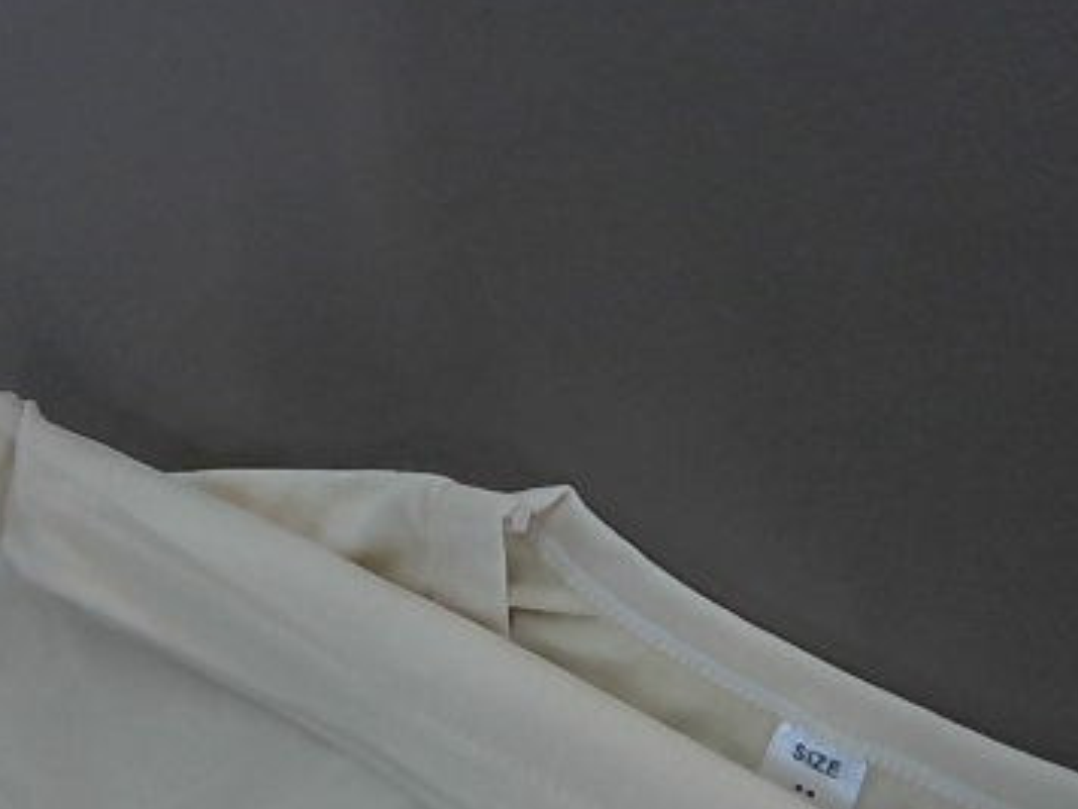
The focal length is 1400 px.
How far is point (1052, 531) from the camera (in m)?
0.28
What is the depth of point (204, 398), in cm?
34.1
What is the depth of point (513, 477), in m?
0.32
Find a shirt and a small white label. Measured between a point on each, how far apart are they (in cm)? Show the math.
Shirt: at (289, 807), depth: about 33.5 cm
Small white label: at (822, 771), depth: about 29.2 cm
Offset across the image: about 12.1 cm
Depth offset = 33.5 - 29.2 = 4.3 cm
Distance = sqrt(offset across the image^2 + depth offset^2) = sqrt(12.1^2 + 4.3^2) = 12.8 cm
